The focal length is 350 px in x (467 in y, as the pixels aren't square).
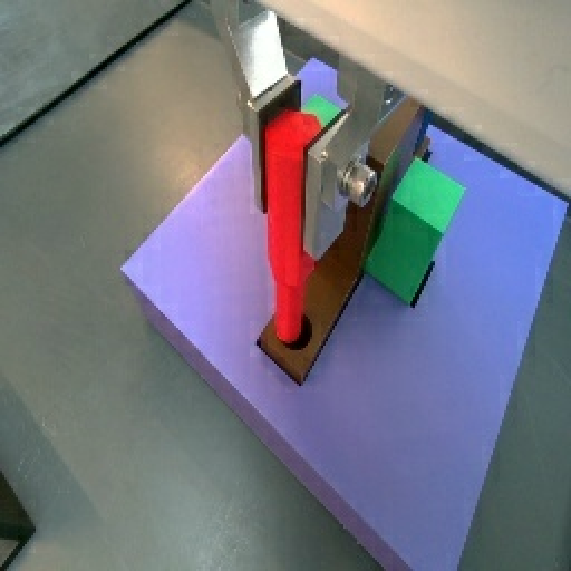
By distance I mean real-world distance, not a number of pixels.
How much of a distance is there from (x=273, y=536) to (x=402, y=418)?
9.8 cm

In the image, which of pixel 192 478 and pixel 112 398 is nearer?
pixel 192 478

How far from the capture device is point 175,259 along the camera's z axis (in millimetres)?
234

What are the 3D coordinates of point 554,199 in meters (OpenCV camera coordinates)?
(0.204, -0.048, 0.256)

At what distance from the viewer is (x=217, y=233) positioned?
24.3 centimetres

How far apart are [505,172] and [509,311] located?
0.315 ft

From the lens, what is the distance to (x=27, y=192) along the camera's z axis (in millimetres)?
328

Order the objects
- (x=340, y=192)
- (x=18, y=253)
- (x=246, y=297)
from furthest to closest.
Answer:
(x=18, y=253), (x=246, y=297), (x=340, y=192)

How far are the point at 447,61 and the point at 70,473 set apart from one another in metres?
0.269

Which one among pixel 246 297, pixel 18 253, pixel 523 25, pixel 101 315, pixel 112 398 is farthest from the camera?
pixel 18 253

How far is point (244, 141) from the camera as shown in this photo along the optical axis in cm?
28.0

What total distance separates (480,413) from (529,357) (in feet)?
0.357

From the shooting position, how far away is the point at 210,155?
350 millimetres

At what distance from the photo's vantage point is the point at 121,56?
0.416 meters

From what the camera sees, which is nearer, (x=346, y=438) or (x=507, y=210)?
(x=346, y=438)

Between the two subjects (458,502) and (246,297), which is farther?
(246,297)

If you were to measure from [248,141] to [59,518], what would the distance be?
0.237 metres

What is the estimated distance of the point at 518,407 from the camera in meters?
0.250

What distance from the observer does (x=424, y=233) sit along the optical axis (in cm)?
18.2

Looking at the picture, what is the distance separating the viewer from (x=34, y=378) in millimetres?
256

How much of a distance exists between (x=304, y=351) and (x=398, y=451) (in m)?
0.064

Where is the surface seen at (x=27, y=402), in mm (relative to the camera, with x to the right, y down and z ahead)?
(-181, 64, 249)

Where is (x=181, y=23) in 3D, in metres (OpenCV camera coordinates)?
(-0.126, -0.254, 0.445)
